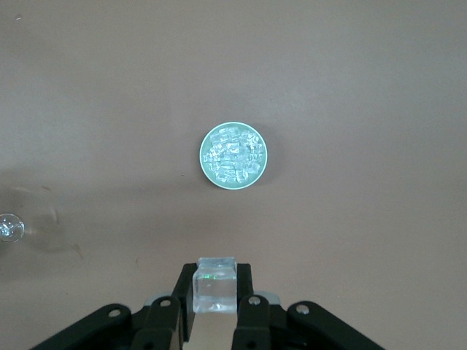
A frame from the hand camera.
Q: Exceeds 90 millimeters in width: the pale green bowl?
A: Yes
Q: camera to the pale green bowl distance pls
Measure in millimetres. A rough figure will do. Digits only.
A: 577
